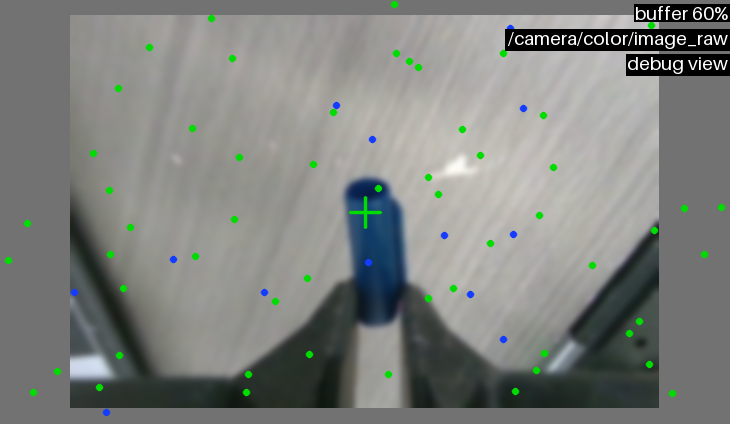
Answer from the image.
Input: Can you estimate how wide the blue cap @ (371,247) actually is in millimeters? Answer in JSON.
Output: {"value_mm": 14}
